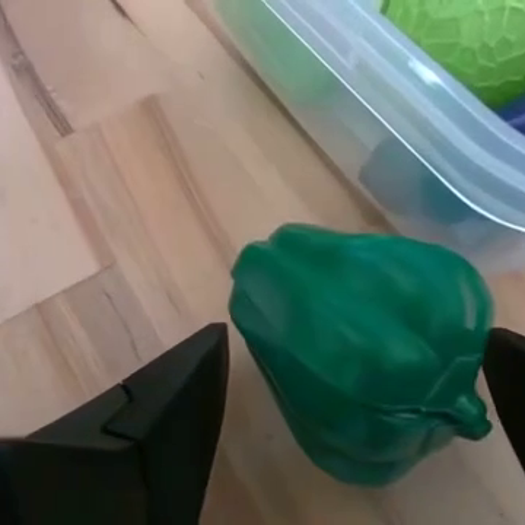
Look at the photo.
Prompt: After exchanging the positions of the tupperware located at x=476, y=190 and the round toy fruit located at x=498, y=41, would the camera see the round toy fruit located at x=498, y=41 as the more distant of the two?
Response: no

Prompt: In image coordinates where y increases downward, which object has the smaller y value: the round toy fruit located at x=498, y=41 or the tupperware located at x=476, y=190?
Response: the round toy fruit

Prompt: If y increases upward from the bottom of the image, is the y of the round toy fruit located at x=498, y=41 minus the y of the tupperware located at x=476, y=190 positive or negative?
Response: positive

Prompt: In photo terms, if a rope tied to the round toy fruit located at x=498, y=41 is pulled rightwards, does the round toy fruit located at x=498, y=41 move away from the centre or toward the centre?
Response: away from the centre

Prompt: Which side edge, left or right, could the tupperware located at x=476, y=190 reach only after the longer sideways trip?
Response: left

